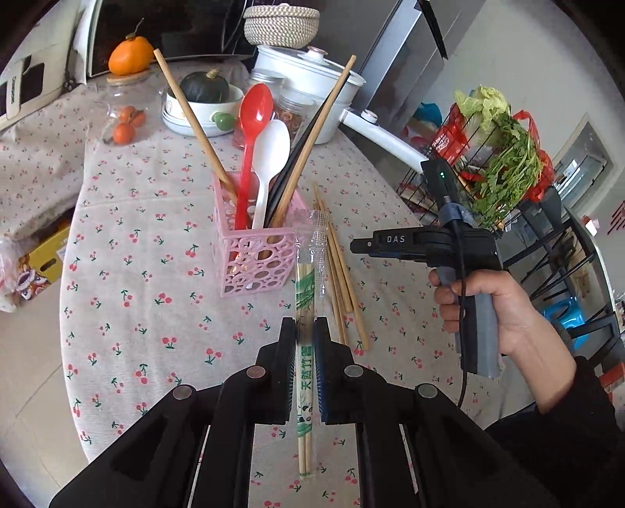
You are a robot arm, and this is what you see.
(1) how far apart the spot at pixel (x=254, y=337) and the spot at pixel (x=368, y=280)
A: 8.0 centimetres
B: 17.2 centimetres
Solution: B: 17.2 centimetres
(2) Please give distance of the spot at pixel (x=325, y=359) from the spot at pixel (x=329, y=78).
A: 43.4 centimetres
B: 22.5 centimetres
Solution: A: 43.4 centimetres
(3) If I'm looking through this camera, how far away is the spot at pixel (x=350, y=77)?
A: 33.3 centimetres
B: 9.4 centimetres
C: 17.7 centimetres
D: 62.6 centimetres
Solution: A: 33.3 centimetres
(4) Which is nearest the camera out of the spot at pixel (x=235, y=239) and the spot at pixel (x=325, y=359)?
A: the spot at pixel (x=325, y=359)
B: the spot at pixel (x=235, y=239)
Solution: A: the spot at pixel (x=325, y=359)
(5) What's the distance from my viewpoint to the spot at pixel (x=254, y=337)?
A: 41.5 centimetres
B: 22.2 centimetres
Solution: B: 22.2 centimetres
(6) Tell me the distance between the camera and the spot at pixel (x=329, y=78).
A: 57.3 centimetres
B: 32.6 centimetres
Solution: B: 32.6 centimetres
(7) What's the camera depth reading for the spot at pixel (x=368, y=280)?
A: 31.8 centimetres
B: 21.3 centimetres
Solution: A: 31.8 centimetres
(8) What's the straight distance from the spot at pixel (x=350, y=77) over to the spot at pixel (x=235, y=239)?
A: 71.8 centimetres
B: 38.4 centimetres
Solution: B: 38.4 centimetres
